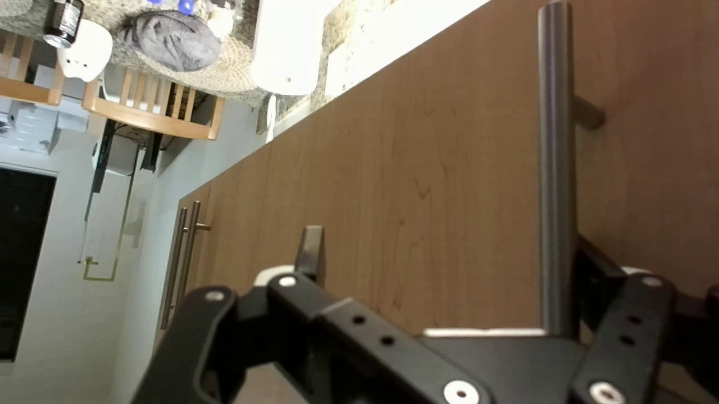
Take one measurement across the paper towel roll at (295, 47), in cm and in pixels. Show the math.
Physical span ≈ 15.4 cm
Edge pixels: (254, 41), (320, 51)
Apparent span = sqrt((320 - 254)^2 + (51 - 41)^2) = 67 px
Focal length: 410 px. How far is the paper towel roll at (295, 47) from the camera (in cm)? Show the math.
Depth = focal length * physical span / apparent span = 410 * 15.4 / 67 = 94.2 cm
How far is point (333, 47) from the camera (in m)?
1.087
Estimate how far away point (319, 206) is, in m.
0.351
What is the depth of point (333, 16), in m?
1.125
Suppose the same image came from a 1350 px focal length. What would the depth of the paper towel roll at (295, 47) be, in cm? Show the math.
Depth = focal length * physical span / apparent span = 1350 * 15.4 / 67 = 310.3 cm
